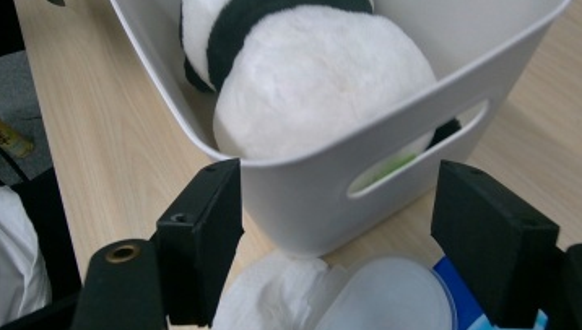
depth of the point at (x=111, y=99)
Reply in plain English.
Answer:
I'd say 14.0 inches.
how far is the point at (x=65, y=129) from the point at (x=438, y=290) in real life
Reply in plain English.
Answer:
The distance is about 13.8 inches.
Tell me how far into the scene the point at (x=117, y=218) sits, measured from the camera. Reply in plain English.
Answer:
Somewhere near 11.3 inches.
Out of the point at (x=215, y=60) and the point at (x=65, y=129), which is closer in? Reply in plain English.
Answer:
The nearer one is the point at (x=215, y=60).
